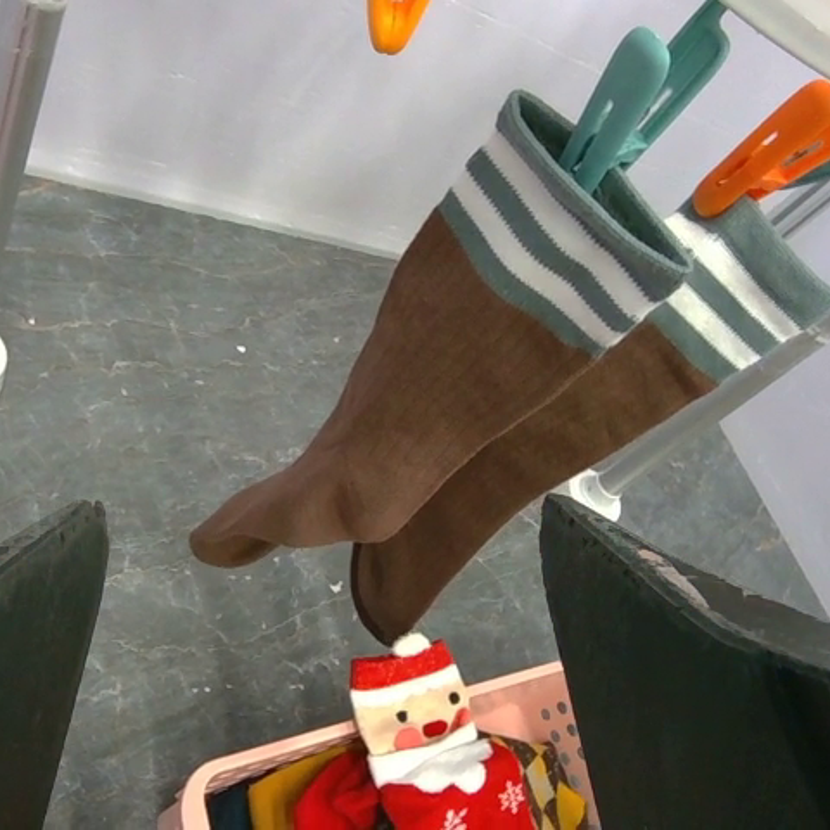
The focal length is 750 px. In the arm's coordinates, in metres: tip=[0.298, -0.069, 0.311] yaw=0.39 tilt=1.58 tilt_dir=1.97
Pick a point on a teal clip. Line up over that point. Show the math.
Teal clip: pixel (637, 70)
Where the gripper would land: (47, 819)
Gap right in the picture ≈ 0.054 m
Gap up in the picture ≈ 0.106 m
Picture right, in the arm's axes = (cos(yaw), sin(yaw)) = (cos(0.39), sin(0.39)) = (0.925, 0.380)
Picture up, in the arm's axes = (-sin(yaw), cos(yaw)) = (-0.380, 0.925)
Move = gap right * picture right + gap up * picture up = 0.054 * (0.925, 0.380) + 0.106 * (-0.380, 0.925) = (0.010, 0.119) m
New position = tip + move = (0.298, -0.069) + (0.010, 0.119) = (0.308, 0.050) m
Length of the move = sqrt(0.010^2 + 0.119^2) = 0.119 m
Lined up to begin with (within 0.02 m)? 0.119 >= 0.02, so no
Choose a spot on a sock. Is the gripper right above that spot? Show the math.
Sock: pixel (535, 272)
Where the gripper would land: (47, 819)
Gap right in the picture ≈ 0.073 m
Gap up in the picture ≈ 0.106 m
Picture right, in the arm's axes = (cos(yaw), sin(yaw)) = (cos(0.39), sin(0.39)) = (0.925, 0.380)
Picture up, in the arm's axes = (-sin(yaw), cos(yaw)) = (-0.380, 0.925)
Move = gap right * picture right + gap up * picture up = 0.073 * (0.925, 0.380) + 0.106 * (-0.380, 0.925) = (0.027, 0.126) m
New position = tip + move = (0.298, -0.069) + (0.027, 0.126) = (0.325, 0.057) m
Length of the move = sqrt(0.027^2 + 0.126^2) = 0.129 m
Lined up (within 0.02 m)? 0.129 >= 0.02, so no
